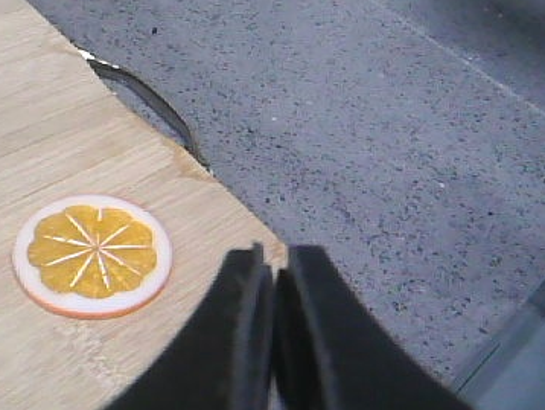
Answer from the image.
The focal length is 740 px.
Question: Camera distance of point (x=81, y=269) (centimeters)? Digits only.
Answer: 28.2

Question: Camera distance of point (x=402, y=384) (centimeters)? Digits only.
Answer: 8.1

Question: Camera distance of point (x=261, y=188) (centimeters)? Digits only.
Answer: 35.8

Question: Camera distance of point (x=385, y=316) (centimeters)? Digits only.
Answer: 32.3

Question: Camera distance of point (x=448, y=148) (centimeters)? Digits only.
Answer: 40.8

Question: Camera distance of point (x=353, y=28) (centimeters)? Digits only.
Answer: 47.3

